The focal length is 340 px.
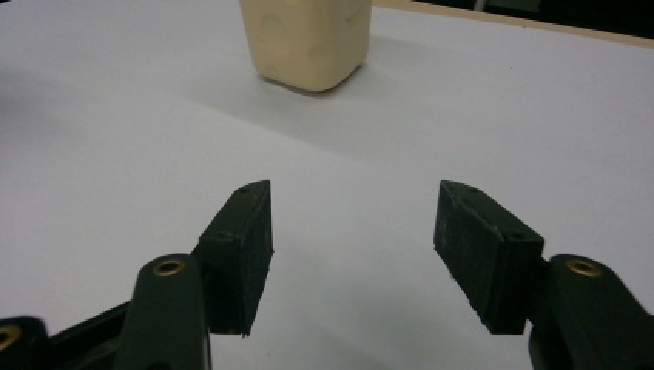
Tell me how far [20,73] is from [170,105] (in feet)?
0.564

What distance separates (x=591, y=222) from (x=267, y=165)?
180 millimetres

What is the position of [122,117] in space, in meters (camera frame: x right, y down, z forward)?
(-0.156, -0.051, 0.255)

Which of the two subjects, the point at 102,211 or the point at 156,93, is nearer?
the point at 102,211

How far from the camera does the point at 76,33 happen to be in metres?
0.373

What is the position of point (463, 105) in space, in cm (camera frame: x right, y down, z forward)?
(10.2, -5.9, 24.9)

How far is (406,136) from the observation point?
0.741ft

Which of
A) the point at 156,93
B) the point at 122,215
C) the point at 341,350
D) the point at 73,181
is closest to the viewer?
the point at 341,350

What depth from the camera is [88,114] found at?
259 millimetres

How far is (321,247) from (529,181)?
127mm

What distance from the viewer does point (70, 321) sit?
0.466 ft

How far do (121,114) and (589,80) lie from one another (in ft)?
1.212

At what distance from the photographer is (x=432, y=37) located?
331mm

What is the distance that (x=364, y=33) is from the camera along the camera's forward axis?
0.879 ft

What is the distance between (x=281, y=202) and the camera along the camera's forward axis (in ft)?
0.621

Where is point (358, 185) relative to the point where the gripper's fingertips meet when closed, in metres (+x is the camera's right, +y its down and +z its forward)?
(0.010, -0.006, 0.083)

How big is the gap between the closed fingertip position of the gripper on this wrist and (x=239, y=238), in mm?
50

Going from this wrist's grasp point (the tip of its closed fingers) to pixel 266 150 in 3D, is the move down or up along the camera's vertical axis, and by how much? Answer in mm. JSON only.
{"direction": "up", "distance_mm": 29}

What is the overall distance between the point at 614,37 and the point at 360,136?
13.69 inches

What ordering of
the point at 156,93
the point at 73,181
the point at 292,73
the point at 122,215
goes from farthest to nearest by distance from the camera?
the point at 156,93
the point at 292,73
the point at 73,181
the point at 122,215

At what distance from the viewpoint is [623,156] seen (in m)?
0.203

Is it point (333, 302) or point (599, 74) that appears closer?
point (333, 302)

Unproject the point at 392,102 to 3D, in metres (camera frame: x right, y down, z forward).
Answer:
(0.050, -0.062, 0.255)

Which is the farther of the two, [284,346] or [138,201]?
[138,201]

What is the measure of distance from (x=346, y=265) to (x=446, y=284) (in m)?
0.046

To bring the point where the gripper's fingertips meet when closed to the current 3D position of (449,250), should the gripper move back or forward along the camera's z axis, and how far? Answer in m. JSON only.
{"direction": "back", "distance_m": 0.020}

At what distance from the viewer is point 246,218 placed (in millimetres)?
78
